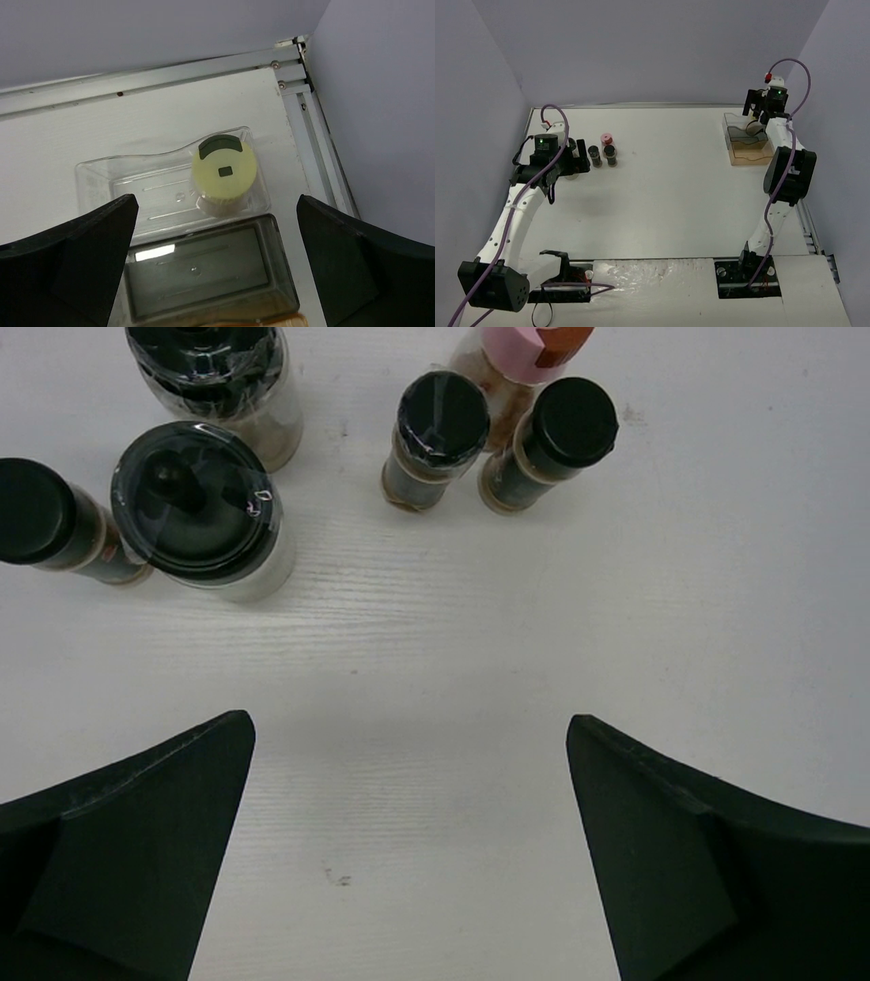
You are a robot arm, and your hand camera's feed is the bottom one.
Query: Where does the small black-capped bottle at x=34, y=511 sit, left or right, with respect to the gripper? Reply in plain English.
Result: In the photo, the small black-capped bottle at x=34, y=511 is found to the left of the gripper.
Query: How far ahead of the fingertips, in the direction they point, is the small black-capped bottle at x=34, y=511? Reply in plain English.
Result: In the gripper's forward direction, the gap from the tips to the small black-capped bottle at x=34, y=511 measures 3.5 in.
